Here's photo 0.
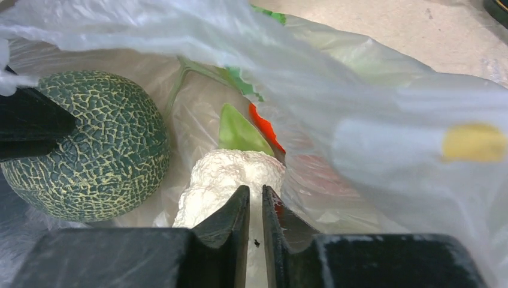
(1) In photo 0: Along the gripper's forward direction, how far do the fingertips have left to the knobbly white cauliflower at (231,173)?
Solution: 0.8 inches
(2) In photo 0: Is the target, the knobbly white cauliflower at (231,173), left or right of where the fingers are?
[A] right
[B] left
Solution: [B]
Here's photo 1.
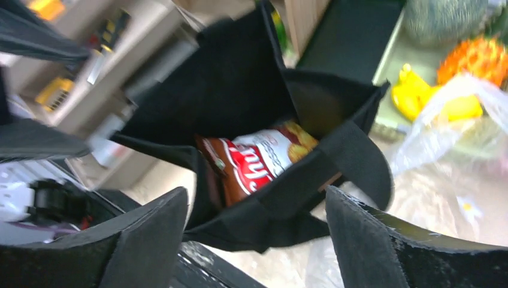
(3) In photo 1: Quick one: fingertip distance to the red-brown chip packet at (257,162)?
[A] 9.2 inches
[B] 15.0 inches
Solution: [A]
